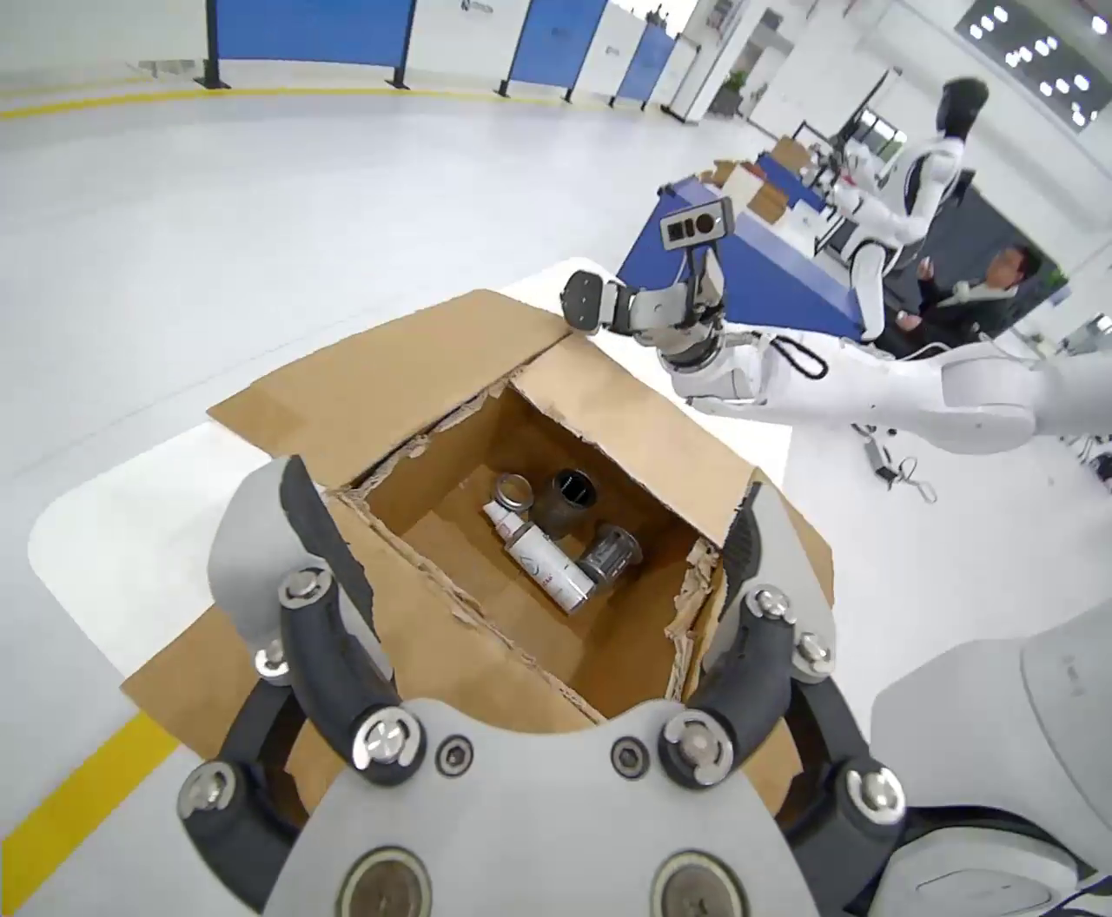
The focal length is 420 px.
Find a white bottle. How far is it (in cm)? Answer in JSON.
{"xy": [544, 561], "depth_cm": 40.6}
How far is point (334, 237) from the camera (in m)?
1.68
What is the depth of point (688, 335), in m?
0.40
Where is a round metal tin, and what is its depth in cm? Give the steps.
Pixel: (512, 497)
Opposite edges: (496, 479), (531, 505)
Apparent size = √((531 - 496)² + (505 - 479)²) = 44 px
True size ≈ 4.9 cm
Distance from the camera = focal length × true size / apparent size = 420 × 4.9 / 44 = 46.8 cm
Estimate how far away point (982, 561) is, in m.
2.22
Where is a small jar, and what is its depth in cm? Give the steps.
Pixel: (613, 552)
Opposite edges: (595, 538), (623, 573)
Apparent size = √((623 - 595)² + (573 - 538)²) = 45 px
True size ≈ 4.5 cm
Distance from the camera = focal length × true size / apparent size = 420 × 4.5 / 45 = 42.0 cm
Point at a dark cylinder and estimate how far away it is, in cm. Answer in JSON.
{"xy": [567, 502], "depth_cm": 40.4}
